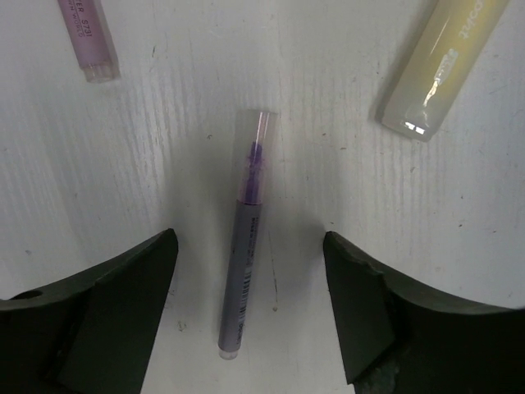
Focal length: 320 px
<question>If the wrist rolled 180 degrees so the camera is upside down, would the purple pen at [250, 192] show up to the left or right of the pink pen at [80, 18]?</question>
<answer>left</answer>
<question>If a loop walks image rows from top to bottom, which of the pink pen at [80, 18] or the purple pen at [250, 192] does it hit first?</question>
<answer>the pink pen</answer>
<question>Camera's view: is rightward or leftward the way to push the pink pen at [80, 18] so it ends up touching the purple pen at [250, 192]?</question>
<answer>rightward</answer>
